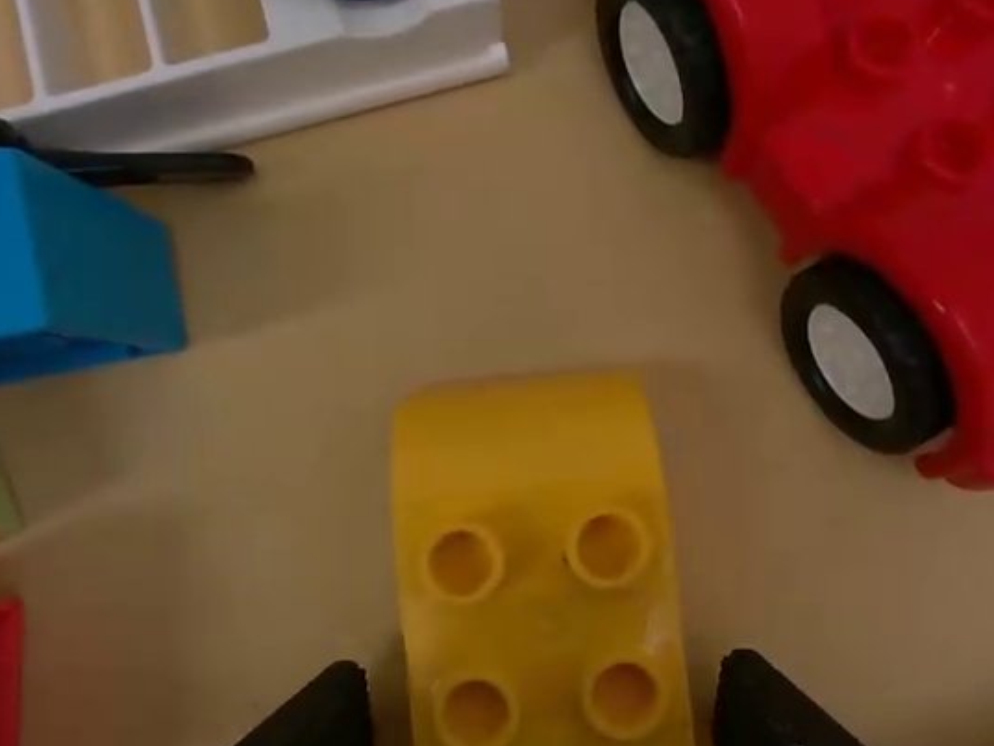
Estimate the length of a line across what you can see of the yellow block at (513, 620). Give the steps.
True size ≈ 3.1 cm
Endpoints: (403, 633), (679, 603)
Size in pixels = sqrt((679 - 403)^2 + (633 - 603)^2) = 278 px
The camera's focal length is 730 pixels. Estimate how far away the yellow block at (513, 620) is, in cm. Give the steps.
Distance = focal length * true size / size in pixels = 730 * 3.1 / 278 = 8.1 cm
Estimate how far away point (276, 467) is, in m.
0.11
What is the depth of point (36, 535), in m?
0.10
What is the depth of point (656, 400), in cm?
10.7
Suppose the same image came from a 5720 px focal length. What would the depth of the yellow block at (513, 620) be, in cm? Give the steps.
Distance = focal length * true size / size in pixels = 5720 * 3.1 / 278 = 63.8 cm
